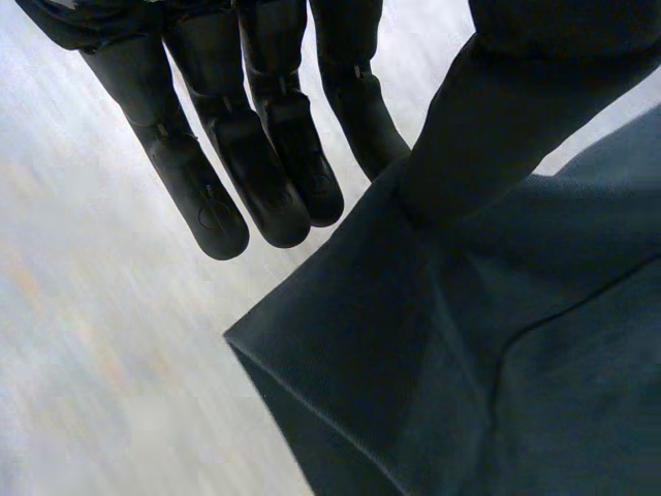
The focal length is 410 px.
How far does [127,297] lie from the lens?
22.52 inches

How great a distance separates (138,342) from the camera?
0.560 m

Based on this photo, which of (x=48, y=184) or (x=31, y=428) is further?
(x=48, y=184)

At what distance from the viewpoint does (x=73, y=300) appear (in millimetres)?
555

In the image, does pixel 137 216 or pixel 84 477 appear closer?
pixel 84 477

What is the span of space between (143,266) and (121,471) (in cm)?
27.1

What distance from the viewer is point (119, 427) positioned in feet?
1.728

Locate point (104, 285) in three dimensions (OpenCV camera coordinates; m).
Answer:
(-0.320, 0.048, 0.569)

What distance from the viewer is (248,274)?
620 millimetres

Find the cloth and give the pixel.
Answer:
(496, 352)

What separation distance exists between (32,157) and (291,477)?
597 mm

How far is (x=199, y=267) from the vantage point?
1.989 feet

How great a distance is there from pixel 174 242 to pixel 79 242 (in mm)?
129

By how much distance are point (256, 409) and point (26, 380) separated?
298 mm

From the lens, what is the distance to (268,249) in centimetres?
63.8

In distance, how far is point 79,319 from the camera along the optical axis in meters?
0.550

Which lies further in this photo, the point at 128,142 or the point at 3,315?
the point at 128,142

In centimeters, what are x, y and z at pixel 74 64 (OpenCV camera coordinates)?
(-41.5, -30.3, 65.0)
